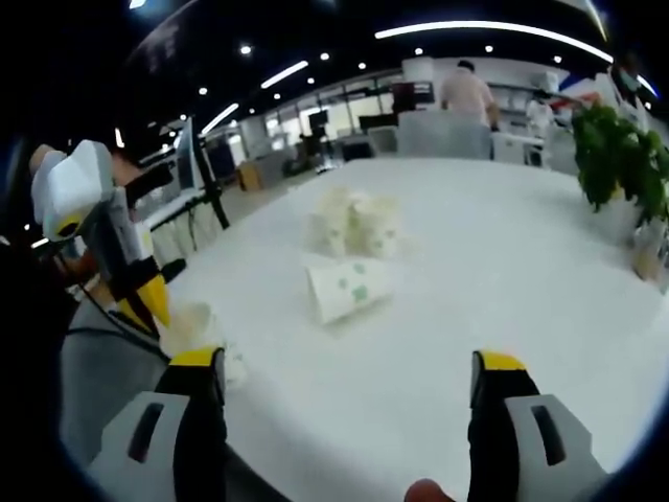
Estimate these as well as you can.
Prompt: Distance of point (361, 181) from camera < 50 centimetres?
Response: no

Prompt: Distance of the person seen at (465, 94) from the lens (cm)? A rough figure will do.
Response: 146 centimetres

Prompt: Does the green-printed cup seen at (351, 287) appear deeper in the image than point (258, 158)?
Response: no

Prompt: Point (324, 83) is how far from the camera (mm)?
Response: 4431 millimetres

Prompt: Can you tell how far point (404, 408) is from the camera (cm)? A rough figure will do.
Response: 15 centimetres

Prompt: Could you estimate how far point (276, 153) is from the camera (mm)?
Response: 4699 millimetres

